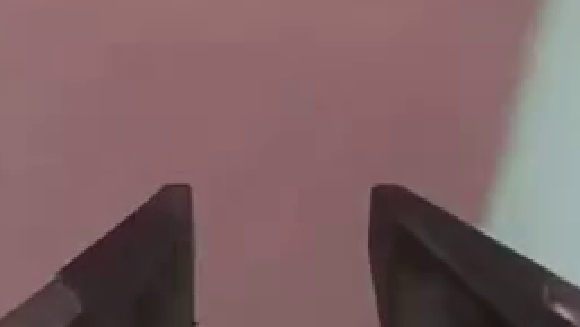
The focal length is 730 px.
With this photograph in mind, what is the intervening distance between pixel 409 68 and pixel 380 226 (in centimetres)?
18.5

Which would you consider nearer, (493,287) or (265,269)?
(493,287)

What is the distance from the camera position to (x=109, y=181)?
0.894ft

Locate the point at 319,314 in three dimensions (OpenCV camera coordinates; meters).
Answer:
(0.009, 0.050, 0.251)

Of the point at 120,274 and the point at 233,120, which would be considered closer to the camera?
the point at 120,274

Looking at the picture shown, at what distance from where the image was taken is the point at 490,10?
283mm

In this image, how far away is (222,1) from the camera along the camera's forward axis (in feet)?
0.956

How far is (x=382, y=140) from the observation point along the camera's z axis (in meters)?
0.270

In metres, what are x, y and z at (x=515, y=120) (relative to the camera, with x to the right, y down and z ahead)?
(0.079, -0.016, 0.269)

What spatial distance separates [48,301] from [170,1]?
0.239 meters

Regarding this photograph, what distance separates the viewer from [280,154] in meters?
0.272

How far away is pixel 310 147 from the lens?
27.1cm

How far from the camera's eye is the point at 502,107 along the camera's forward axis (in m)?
0.271

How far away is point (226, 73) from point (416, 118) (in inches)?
2.89

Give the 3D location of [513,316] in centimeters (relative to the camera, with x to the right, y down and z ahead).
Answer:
(2.0, 1.4, 7.0)

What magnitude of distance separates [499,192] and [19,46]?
0.196 metres

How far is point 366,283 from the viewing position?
0.253m

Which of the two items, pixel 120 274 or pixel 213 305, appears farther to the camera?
pixel 213 305

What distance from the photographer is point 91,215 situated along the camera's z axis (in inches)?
10.58

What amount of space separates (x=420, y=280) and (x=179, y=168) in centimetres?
19.4

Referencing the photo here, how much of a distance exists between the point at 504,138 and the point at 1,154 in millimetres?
189
